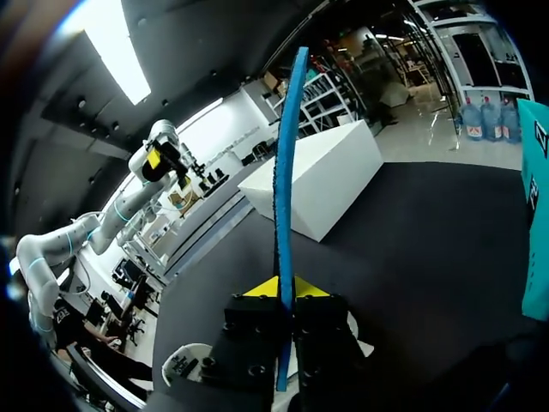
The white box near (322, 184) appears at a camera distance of 35.1cm.
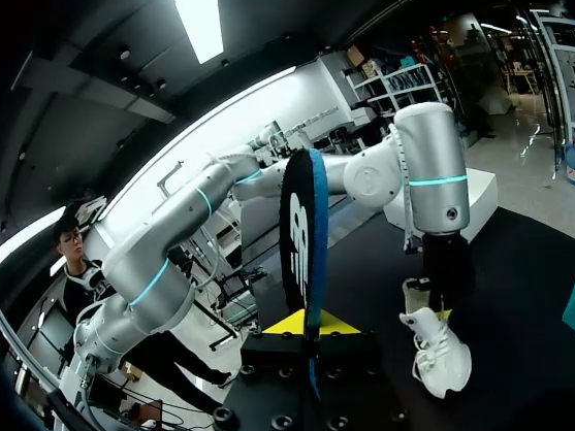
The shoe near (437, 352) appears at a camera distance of 24.9cm.
